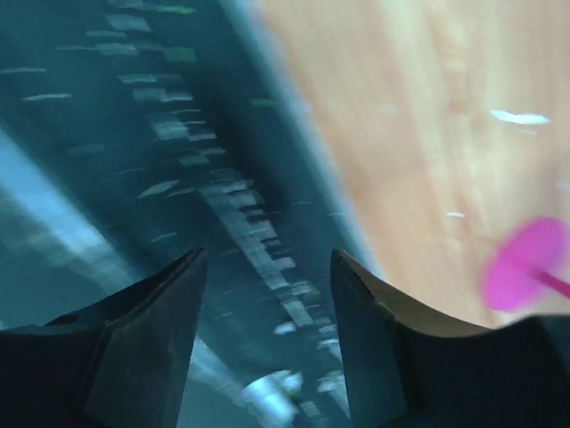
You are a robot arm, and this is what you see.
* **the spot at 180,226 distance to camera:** 15.2 cm
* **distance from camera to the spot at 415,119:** 16.6 cm
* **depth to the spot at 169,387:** 10.1 cm
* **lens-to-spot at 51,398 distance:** 5.4 cm
